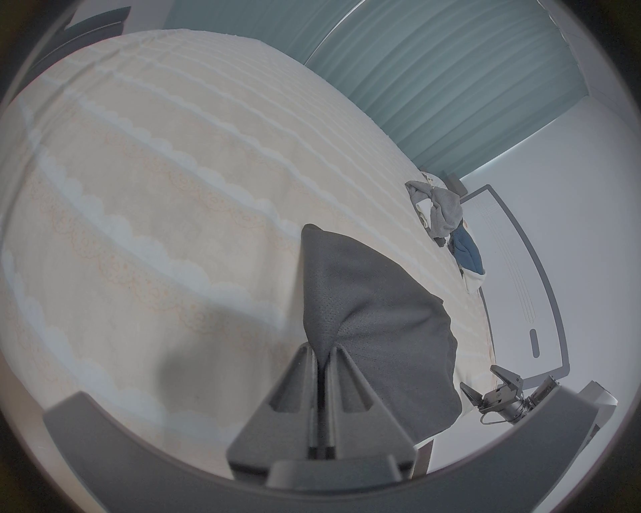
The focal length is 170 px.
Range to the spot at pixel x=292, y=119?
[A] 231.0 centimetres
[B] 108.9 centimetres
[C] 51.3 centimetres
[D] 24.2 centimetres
D
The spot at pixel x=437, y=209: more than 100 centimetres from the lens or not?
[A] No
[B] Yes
A
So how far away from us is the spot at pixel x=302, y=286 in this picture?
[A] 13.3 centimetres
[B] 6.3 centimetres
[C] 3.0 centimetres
A
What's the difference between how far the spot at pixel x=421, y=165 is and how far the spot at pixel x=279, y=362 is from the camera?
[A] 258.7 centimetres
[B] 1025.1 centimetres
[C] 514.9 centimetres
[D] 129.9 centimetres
D
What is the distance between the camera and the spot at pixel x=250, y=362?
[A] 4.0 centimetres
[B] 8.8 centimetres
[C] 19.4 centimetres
B
